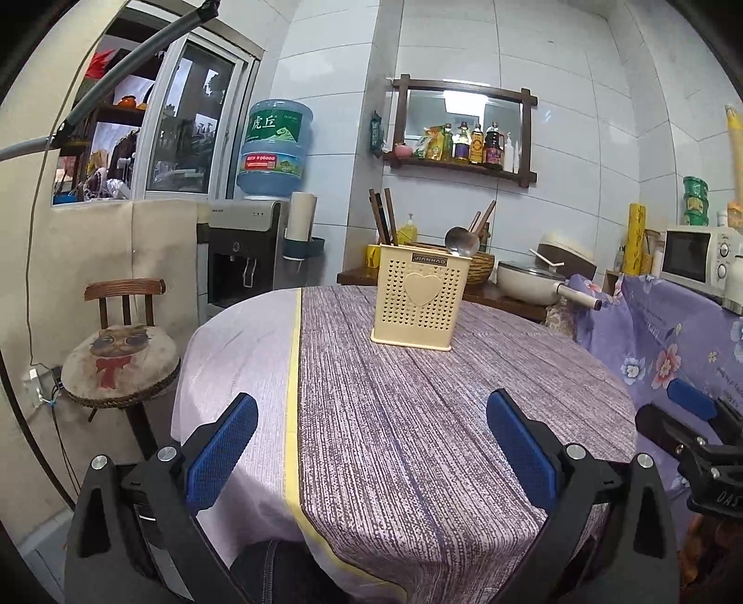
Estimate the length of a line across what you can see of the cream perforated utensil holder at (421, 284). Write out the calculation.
Physical span ≈ 12.9 cm
Edges: (377, 292), (460, 302)
Apparent span = √((460 − 377)² + (302 − 292)²) = 84 px
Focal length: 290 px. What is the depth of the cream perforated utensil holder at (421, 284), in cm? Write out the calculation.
Depth = focal length × physical span ÷ apparent span = 290 × 12.9 ÷ 84 = 44.5 cm
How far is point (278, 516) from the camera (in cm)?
15.9
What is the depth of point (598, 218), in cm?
107.9
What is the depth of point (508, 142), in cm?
106.9
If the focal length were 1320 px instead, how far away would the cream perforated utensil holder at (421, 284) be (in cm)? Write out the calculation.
Depth = focal length × physical span ÷ apparent span = 1320 × 12.9 ÷ 84 = 202.7 cm
